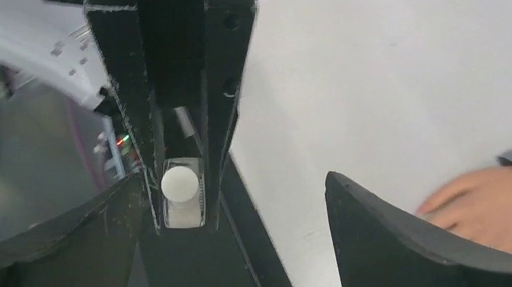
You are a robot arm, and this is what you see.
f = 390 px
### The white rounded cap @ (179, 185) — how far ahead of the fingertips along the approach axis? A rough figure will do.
0.02 m ahead.

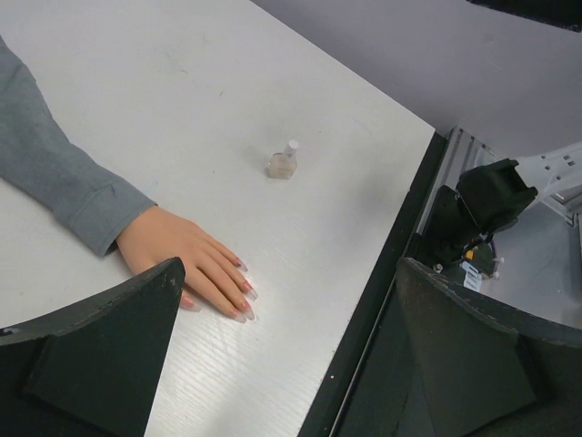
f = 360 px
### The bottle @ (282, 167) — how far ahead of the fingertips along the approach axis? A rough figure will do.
0.31 m ahead.

